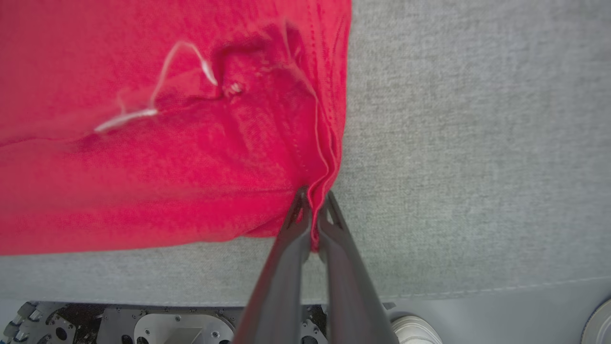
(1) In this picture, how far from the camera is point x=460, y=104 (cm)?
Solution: 8.6 cm
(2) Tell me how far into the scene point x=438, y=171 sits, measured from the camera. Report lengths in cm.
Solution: 9.2 cm
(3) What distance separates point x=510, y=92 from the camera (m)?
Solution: 0.083 m
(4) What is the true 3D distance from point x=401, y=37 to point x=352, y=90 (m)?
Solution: 0.025 m
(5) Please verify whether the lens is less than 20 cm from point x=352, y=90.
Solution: yes
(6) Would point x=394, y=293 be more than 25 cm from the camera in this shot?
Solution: no
